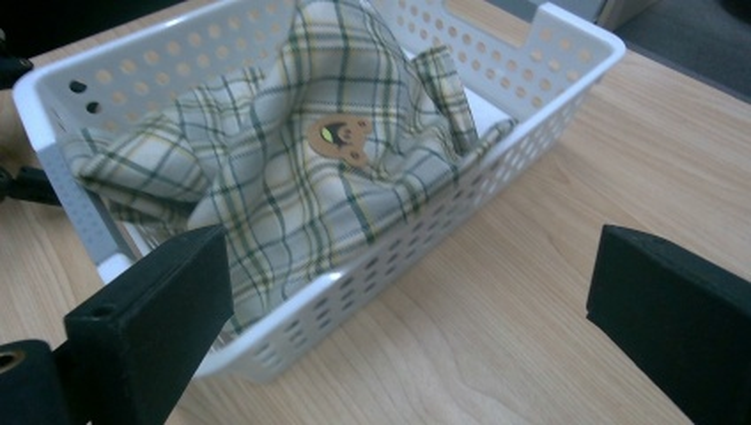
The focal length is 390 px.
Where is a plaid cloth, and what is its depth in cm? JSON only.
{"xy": [181, 179], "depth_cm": 17.1}
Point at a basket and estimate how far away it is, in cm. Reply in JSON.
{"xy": [528, 80], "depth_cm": 28.4}
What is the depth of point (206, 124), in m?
0.189
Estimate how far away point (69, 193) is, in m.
0.165
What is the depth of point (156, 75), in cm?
25.1
